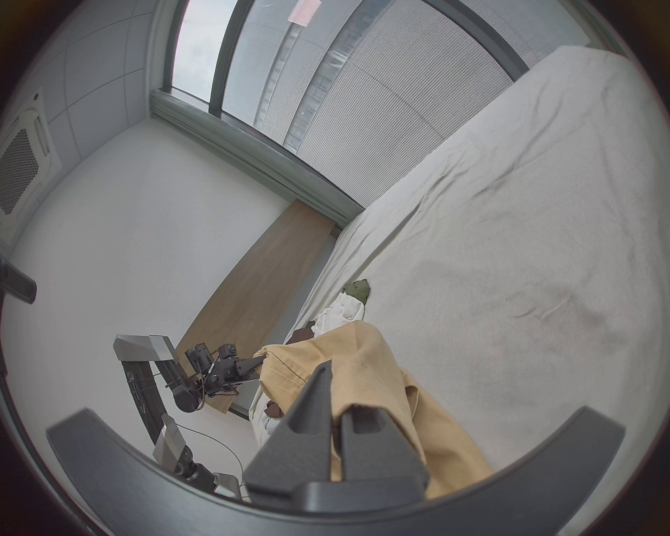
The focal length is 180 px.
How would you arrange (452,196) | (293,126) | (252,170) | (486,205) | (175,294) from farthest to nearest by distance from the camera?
1. (252,170)
2. (293,126)
3. (175,294)
4. (452,196)
5. (486,205)

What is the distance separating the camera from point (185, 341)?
0.732m

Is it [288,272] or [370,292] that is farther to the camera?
[288,272]

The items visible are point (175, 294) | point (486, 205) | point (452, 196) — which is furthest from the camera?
point (175, 294)

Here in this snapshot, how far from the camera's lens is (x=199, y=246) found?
983 mm

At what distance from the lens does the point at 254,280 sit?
1.036 metres

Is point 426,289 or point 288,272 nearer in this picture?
point 426,289

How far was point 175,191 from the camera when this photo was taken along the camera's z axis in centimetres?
99.4

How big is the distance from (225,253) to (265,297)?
0.401m

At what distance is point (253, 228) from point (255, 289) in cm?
48.2

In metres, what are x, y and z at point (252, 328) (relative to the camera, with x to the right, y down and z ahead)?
(-0.448, 0.332, 0.921)

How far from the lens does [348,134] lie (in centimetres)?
103.6

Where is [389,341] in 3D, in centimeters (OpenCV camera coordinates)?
(11.2, 14.6, 33.7)

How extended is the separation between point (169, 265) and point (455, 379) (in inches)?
52.34

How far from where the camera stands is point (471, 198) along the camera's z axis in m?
0.344

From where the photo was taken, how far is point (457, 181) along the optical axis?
0.432 m

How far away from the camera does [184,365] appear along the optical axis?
0.684 metres

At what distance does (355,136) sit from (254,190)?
0.899 m

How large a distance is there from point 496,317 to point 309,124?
4.751ft

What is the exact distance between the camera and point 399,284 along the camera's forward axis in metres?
0.426

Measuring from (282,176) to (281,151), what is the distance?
215 millimetres

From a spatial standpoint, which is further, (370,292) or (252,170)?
(252,170)

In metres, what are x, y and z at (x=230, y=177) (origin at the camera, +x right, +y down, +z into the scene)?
(-0.865, -0.757, 1.281)
